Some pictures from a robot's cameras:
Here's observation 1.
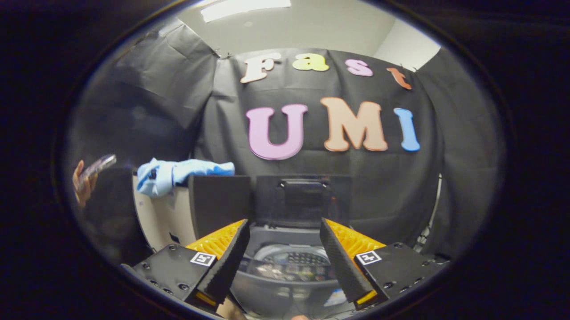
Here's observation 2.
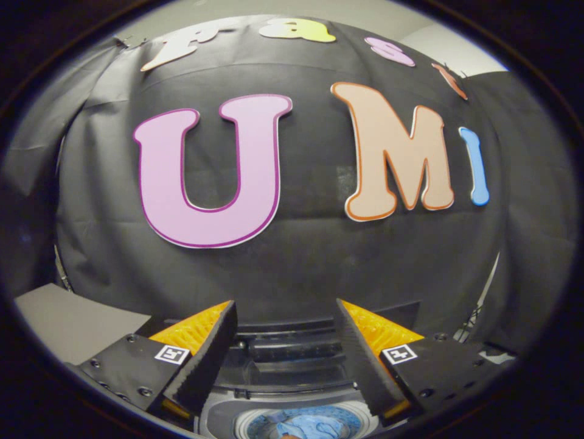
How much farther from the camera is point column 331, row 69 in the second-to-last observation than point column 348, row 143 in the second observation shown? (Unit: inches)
13.7 in
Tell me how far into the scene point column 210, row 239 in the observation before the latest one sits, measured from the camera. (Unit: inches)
about 3.6 in
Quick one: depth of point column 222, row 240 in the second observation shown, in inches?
about 12.4 in
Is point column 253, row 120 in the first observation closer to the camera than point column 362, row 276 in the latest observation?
no
